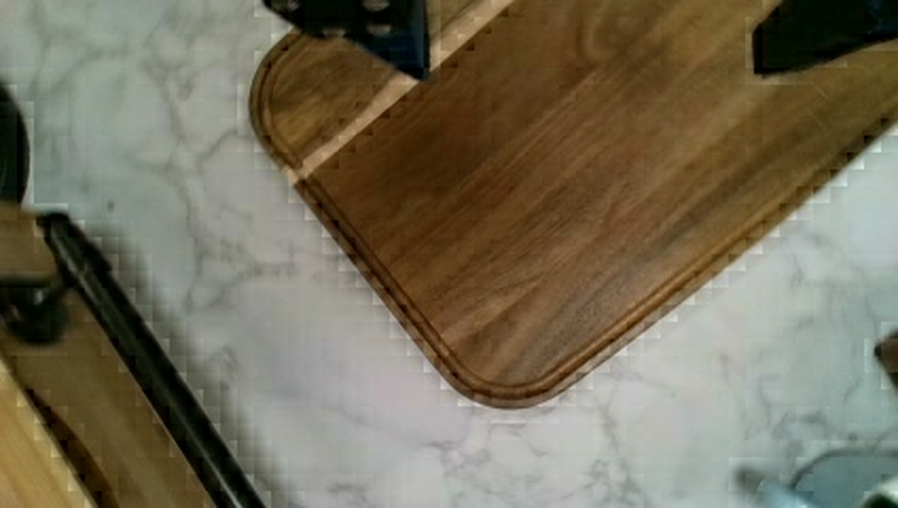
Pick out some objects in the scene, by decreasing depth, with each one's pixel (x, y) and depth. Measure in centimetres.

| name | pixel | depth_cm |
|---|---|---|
| wooden cutting board | [572, 172] | 42.9 |
| black rod | [85, 267] | 38.7 |
| wooden cutting board | [34, 470] | 33.2 |

